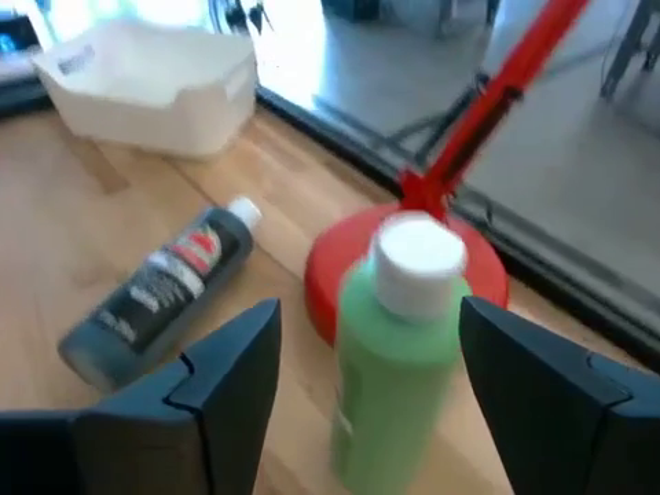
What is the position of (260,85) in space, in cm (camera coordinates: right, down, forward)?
(-8.4, -19.7, 54.3)

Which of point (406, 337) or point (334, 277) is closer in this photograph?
point (406, 337)

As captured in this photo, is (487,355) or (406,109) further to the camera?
(406,109)

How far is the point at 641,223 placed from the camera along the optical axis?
1.69 meters

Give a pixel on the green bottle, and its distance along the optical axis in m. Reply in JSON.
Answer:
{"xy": [395, 345], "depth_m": 0.143}

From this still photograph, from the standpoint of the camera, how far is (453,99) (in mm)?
2393

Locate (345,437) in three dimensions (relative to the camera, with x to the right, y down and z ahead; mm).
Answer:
(7, 85, 199)

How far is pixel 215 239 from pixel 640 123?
2641mm

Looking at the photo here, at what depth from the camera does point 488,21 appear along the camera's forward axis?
3.30 metres

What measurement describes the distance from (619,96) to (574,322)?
2.73 meters

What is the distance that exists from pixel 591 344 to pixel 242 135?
1.253 ft

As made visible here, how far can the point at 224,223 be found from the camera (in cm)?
31.8

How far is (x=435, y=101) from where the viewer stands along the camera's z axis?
2377 mm

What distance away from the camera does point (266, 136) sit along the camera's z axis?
1.598 feet

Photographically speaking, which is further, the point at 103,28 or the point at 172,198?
the point at 103,28

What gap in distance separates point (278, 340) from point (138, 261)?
0.28 meters

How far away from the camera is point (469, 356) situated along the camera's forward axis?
0.10 m

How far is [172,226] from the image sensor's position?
0.38m
